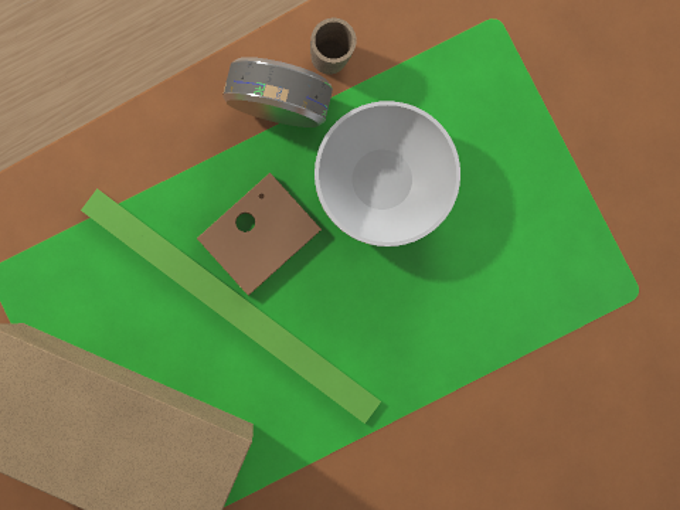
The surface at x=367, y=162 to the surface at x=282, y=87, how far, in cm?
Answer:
12
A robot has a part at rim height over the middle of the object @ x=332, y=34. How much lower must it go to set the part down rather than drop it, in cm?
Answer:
6
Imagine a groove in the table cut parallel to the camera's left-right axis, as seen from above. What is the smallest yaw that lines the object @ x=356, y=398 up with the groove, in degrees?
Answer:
37
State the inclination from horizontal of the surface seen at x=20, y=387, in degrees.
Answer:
0
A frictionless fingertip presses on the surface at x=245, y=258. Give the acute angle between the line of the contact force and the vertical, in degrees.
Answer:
0
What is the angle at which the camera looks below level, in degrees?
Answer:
85
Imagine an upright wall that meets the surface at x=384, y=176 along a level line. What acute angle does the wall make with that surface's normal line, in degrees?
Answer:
0
